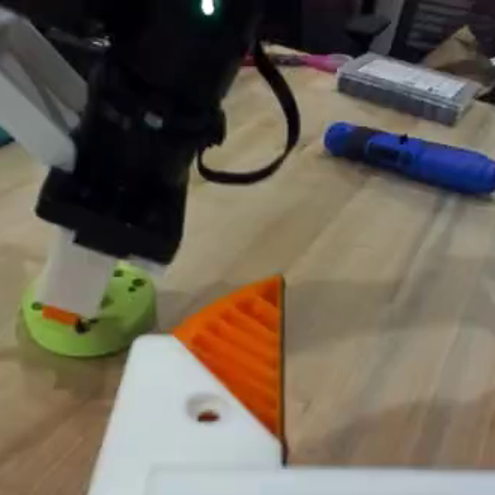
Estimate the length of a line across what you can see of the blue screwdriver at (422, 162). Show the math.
True span ≈ 4.4 cm
Opposite edges: (418, 181), (427, 141)
Apparent span = √((427 − 418)² + (181 − 141)²) = 41 px
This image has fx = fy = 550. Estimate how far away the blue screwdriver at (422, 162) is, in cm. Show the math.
Distance = focal length × true span / apparent span = 550 × 4.4 / 41 = 59.0 cm
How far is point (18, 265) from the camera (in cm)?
43.2
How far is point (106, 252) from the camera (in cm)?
26.1
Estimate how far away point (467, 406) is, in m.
0.373
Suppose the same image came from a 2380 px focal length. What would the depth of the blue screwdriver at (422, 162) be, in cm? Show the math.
Distance = focal length × true span / apparent span = 2380 × 4.4 / 41 = 255.4 cm
